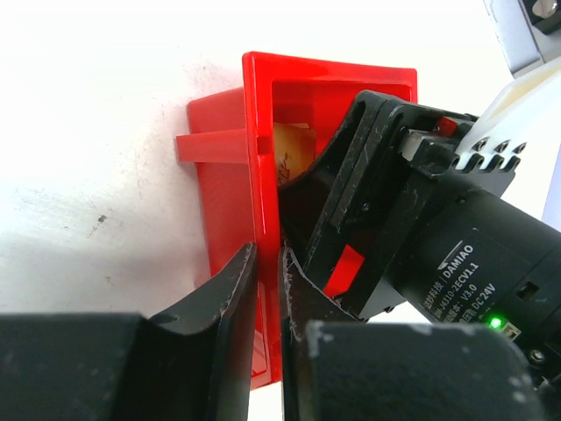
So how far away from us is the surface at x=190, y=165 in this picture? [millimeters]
198 millimeters.
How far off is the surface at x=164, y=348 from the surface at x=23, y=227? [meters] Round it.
0.15 meters.
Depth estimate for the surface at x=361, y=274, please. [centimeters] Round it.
14 centimeters.
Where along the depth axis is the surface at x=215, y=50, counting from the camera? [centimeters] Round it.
20 centimeters.
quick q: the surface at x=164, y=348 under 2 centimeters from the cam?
No.
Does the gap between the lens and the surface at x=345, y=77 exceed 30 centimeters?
No.
